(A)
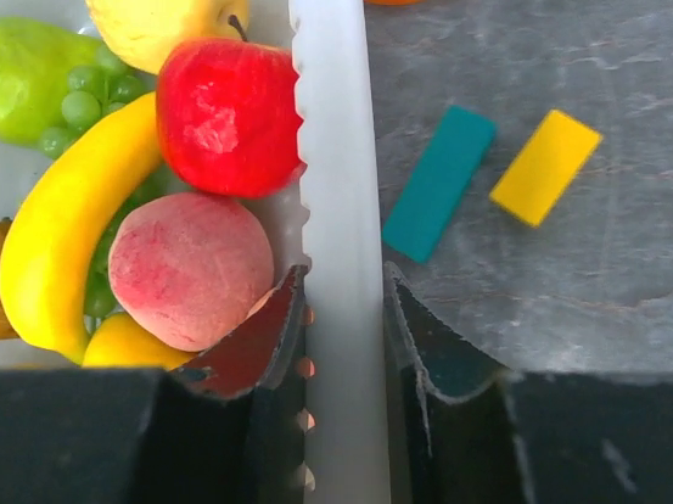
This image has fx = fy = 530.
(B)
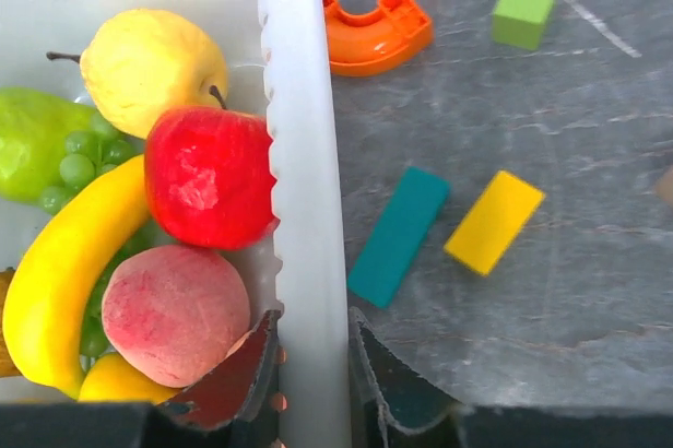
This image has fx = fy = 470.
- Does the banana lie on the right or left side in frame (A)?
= left
